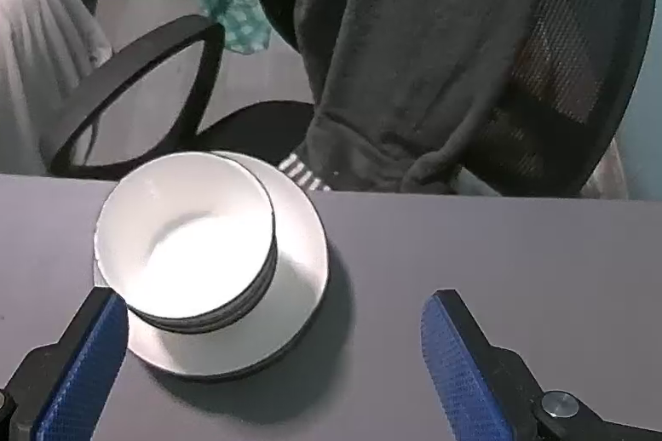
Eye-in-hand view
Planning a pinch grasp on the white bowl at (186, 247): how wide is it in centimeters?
10.3 cm.

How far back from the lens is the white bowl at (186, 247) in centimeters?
29.0 cm.

